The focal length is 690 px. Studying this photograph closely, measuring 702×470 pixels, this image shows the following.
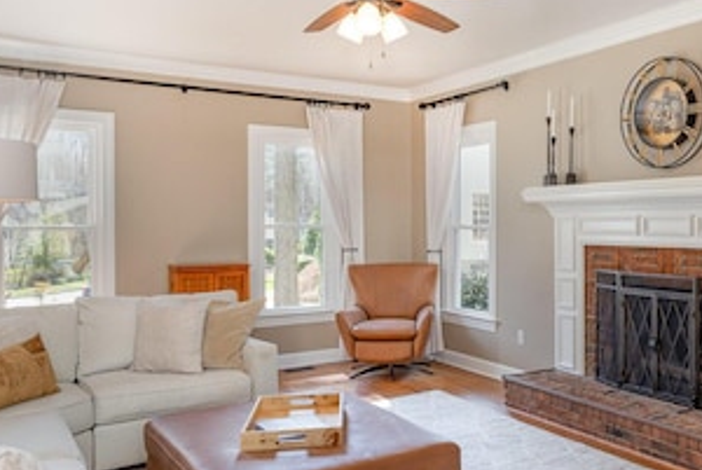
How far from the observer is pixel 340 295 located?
22.2ft

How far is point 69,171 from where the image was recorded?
5957mm

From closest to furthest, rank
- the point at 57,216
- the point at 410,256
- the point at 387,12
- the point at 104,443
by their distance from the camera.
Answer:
1. the point at 387,12
2. the point at 104,443
3. the point at 57,216
4. the point at 410,256

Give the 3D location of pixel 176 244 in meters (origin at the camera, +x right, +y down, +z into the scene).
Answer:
(-1.37, 0.08, 6.23)

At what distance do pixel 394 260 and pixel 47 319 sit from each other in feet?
11.2

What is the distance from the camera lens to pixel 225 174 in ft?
20.9

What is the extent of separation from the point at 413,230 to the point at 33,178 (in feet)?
11.9

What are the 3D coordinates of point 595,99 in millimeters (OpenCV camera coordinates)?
(1762, -983, 4730)

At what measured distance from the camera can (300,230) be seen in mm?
6683

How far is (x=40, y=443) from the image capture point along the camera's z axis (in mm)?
3103

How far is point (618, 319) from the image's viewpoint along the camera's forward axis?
439cm

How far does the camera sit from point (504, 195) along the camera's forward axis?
5763 mm

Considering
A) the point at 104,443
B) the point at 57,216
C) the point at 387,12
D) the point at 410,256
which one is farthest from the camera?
the point at 410,256

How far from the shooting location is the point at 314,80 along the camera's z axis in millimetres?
6594

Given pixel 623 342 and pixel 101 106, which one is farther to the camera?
pixel 101 106

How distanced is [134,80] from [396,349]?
3.02 m

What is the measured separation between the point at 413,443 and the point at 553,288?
268cm

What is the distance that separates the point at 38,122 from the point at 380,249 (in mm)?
2970

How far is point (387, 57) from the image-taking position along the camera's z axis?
567cm

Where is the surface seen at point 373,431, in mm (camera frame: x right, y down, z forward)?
(114, 833, 2989)

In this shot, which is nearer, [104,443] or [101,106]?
[104,443]

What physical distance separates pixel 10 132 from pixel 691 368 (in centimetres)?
499

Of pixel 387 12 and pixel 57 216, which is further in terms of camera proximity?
pixel 57 216
